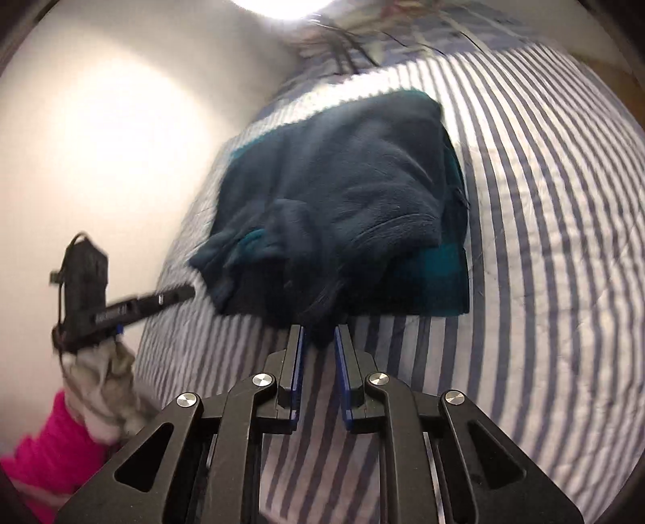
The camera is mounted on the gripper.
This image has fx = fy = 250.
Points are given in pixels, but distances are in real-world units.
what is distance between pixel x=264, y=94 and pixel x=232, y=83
16.5 centimetres
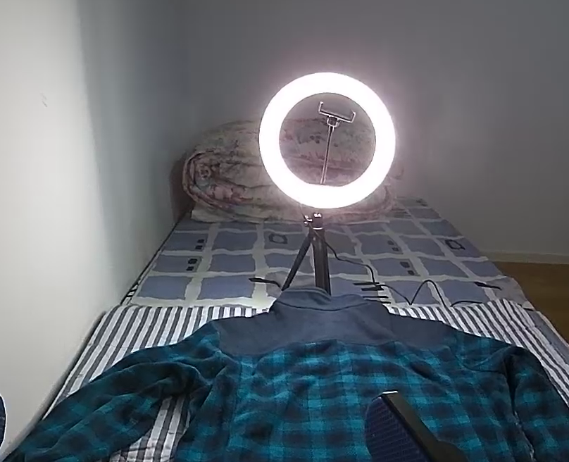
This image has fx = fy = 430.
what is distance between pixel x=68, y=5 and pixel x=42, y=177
34.0 centimetres
